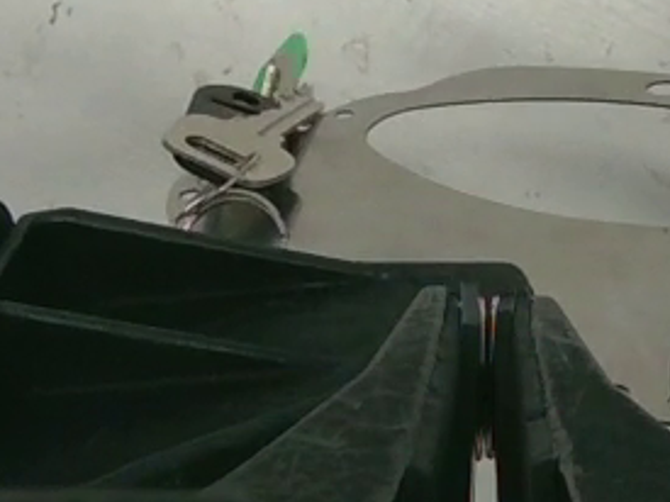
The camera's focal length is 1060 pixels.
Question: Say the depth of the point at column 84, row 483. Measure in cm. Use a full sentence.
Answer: The point at column 84, row 483 sits 14.8cm from the camera.

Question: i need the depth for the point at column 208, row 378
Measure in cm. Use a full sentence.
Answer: The camera is separated from the point at column 208, row 378 by 15.7cm.

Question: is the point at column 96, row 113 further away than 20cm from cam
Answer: Yes

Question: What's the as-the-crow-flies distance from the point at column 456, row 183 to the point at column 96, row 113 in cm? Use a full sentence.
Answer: In the real scene, the point at column 456, row 183 and the point at column 96, row 113 are separated by 13.8cm, point to point.

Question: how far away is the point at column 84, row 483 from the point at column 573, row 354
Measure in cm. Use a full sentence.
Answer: The Euclidean distance from the point at column 573, row 354 to the point at column 84, row 483 measures 7.2cm.

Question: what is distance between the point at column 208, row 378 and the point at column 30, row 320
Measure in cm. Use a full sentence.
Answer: The segment joining the point at column 208, row 378 and the point at column 30, row 320 has a length of 2.6cm.

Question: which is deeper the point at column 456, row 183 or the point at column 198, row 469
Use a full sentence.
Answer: Seen from the camera, of the point at column 456, row 183 and the point at column 198, row 469 the further one is the point at column 456, row 183.

